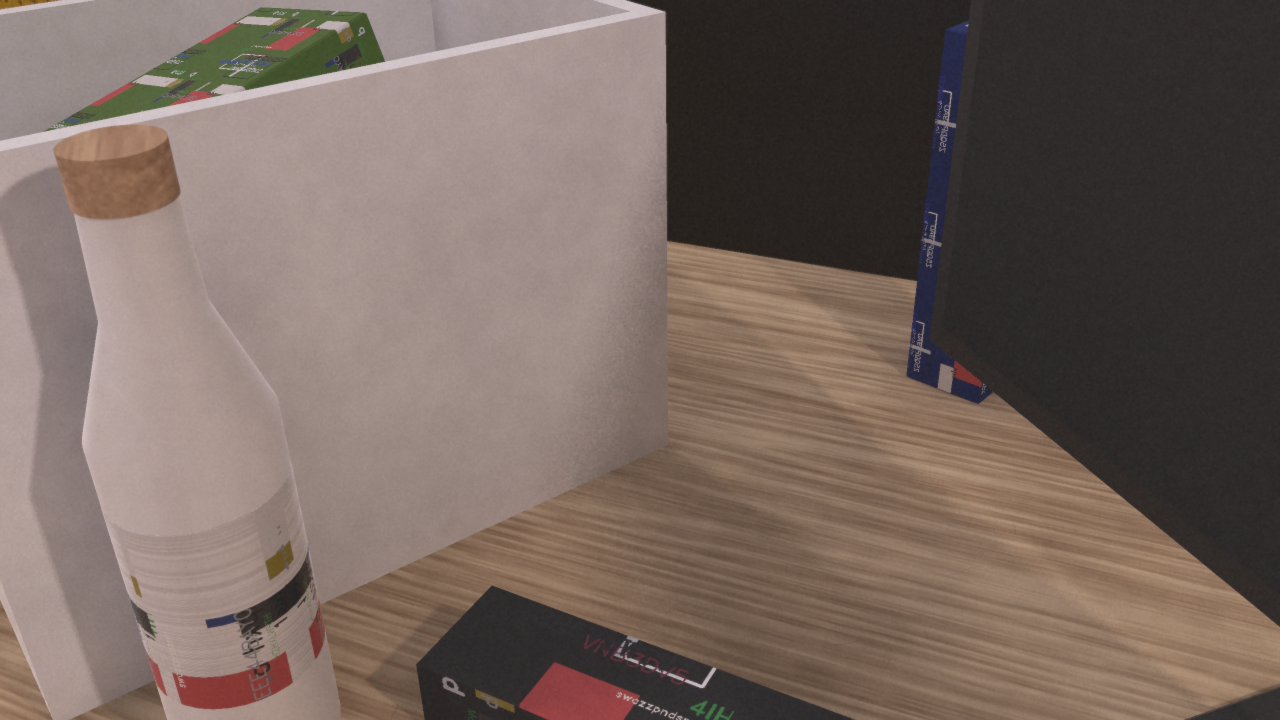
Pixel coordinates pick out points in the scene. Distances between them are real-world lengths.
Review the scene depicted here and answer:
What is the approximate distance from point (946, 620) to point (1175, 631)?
0.302 ft

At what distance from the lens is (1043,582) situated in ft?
1.66

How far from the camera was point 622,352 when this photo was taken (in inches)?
21.83

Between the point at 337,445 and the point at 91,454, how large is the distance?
127 mm

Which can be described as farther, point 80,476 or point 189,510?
point 80,476

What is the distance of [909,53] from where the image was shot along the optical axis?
97.6 cm

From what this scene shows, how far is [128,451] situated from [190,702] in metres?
0.10

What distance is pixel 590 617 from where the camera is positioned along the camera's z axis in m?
0.49

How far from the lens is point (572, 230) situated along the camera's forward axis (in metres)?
0.51

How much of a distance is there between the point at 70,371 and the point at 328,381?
9.5 cm

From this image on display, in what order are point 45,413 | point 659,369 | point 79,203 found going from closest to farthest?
point 79,203 → point 45,413 → point 659,369

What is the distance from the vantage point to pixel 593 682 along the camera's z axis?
41.3cm

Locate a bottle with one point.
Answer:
(190, 455)

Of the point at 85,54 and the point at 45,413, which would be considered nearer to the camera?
the point at 45,413

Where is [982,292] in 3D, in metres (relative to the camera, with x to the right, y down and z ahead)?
(0.144, -0.028, 0.489)

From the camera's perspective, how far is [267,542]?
0.38m

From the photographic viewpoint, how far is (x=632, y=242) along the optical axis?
0.53m

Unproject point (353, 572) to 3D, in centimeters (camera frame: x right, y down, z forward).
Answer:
(-12.4, 9.2, 50.6)
